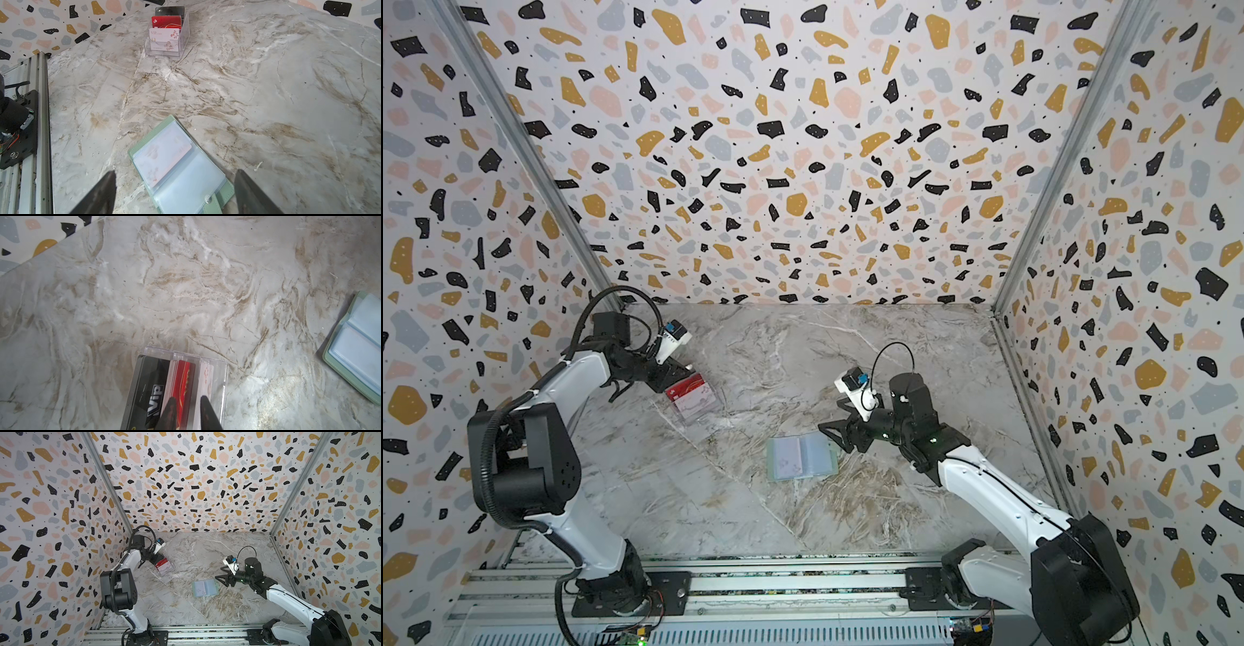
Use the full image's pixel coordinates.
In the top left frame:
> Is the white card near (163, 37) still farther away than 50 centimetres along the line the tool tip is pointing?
no
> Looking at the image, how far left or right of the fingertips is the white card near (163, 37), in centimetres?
Close to 2.5 centimetres to the left.
